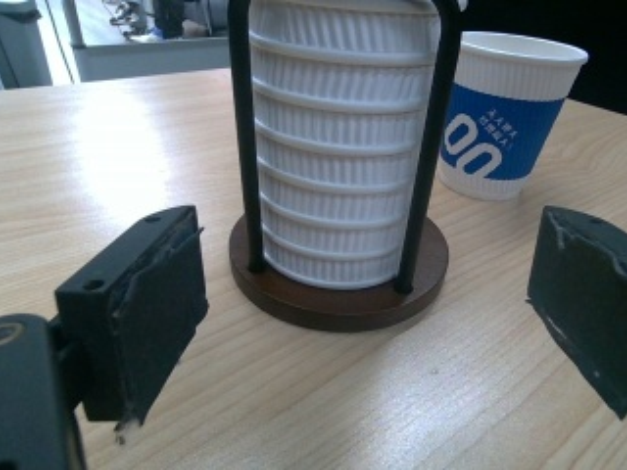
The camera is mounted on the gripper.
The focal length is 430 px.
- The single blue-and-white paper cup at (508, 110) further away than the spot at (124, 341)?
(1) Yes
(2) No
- (1) Yes
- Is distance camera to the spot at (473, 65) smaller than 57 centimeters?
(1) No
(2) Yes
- (2) Yes
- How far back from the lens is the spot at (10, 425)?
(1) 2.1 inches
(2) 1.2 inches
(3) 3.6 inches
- (1) 2.1 inches
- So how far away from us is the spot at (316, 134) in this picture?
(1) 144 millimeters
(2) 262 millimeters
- (1) 144 millimeters
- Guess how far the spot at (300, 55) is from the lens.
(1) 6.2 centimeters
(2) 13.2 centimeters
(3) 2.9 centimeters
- (2) 13.2 centimeters
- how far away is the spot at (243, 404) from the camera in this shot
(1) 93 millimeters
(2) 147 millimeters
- (2) 147 millimeters
